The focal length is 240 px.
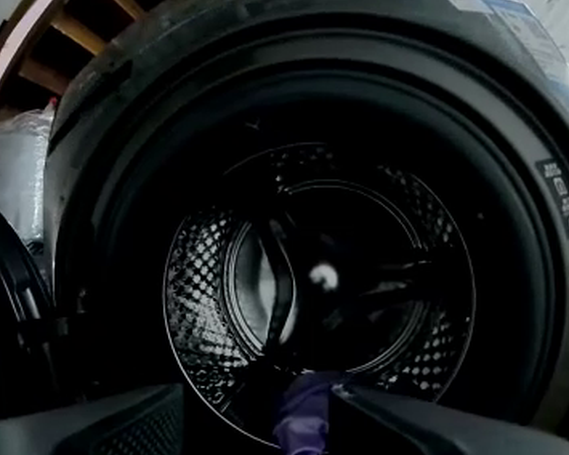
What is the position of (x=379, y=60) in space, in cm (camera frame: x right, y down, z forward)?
(6.5, -11.4, 15.1)

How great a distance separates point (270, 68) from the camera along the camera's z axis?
0.17 m

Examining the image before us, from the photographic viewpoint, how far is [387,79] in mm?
154

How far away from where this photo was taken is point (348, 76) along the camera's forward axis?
0.16m

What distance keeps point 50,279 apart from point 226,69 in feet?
0.86

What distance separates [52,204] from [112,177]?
116 mm

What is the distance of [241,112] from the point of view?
0.19 m

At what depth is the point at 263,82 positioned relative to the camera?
0.17m

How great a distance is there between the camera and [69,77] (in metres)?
0.99

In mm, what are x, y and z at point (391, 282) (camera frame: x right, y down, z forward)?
(255, 123, 546)

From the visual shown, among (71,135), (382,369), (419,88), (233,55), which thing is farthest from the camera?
(382,369)

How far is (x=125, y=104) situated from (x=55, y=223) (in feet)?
0.48

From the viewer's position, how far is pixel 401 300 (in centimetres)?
53.5

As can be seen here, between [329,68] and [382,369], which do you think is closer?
[329,68]

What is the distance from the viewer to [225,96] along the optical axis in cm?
17.9

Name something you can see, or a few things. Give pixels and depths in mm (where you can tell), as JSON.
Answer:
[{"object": "purple cloth", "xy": [305, 414]}, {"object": "perforated drum", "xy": [313, 279], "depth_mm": 609}]

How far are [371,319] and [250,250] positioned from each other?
35.7 cm

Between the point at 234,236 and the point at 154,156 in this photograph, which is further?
the point at 234,236
